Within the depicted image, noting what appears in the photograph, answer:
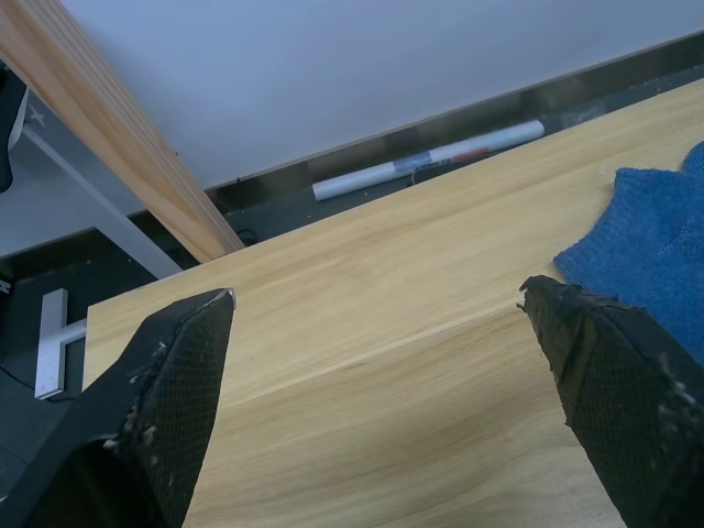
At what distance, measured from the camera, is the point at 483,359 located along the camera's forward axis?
8.60 inches

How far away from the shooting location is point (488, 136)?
104.5 cm

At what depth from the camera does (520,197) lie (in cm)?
27.2

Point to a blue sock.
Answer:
(660, 241)

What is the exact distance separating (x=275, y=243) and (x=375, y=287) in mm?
84

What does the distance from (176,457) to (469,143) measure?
1.074 meters

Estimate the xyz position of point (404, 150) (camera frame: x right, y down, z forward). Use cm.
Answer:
(13.5, -27.3, 108.4)

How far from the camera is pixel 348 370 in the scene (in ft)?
0.763

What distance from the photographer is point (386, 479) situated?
198 mm

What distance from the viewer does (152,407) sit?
6.1 cm

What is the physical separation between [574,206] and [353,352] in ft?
0.517

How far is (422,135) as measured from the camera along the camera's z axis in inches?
41.93

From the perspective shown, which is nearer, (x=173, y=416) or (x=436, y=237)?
(x=173, y=416)

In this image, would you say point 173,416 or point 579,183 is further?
point 579,183

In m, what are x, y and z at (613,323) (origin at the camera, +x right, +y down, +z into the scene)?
(0.044, 0.011, 0.071)

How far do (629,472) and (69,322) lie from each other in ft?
4.139

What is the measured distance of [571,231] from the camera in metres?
0.248

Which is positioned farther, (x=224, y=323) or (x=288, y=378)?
(x=288, y=378)
